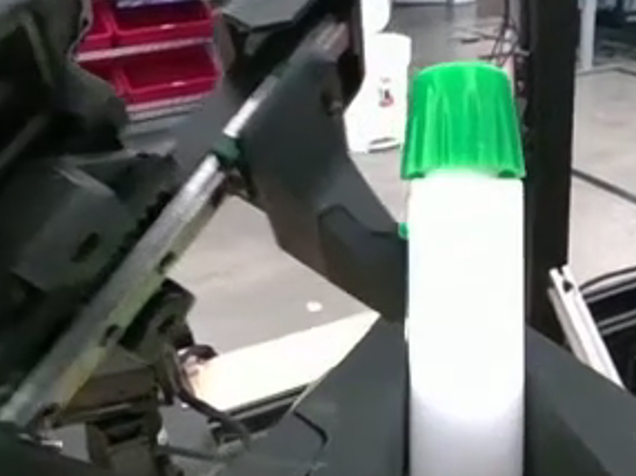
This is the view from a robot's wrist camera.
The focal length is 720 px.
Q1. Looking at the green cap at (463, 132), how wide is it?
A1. ~0.5 inches

